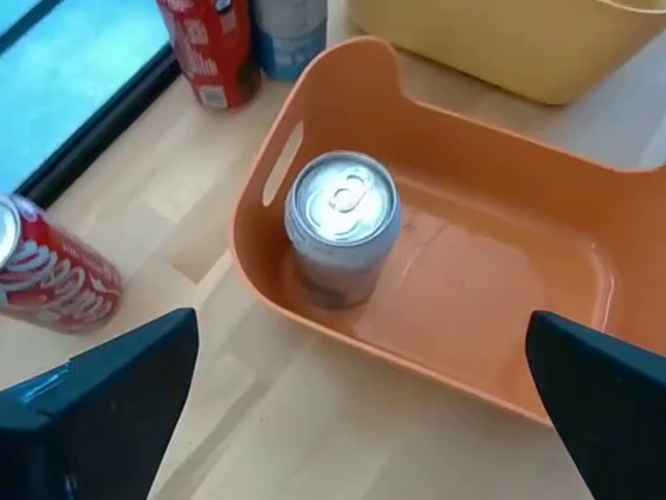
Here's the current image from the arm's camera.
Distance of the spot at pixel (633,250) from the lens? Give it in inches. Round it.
13
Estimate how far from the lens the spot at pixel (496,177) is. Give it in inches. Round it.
14
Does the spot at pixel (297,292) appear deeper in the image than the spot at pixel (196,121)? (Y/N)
N
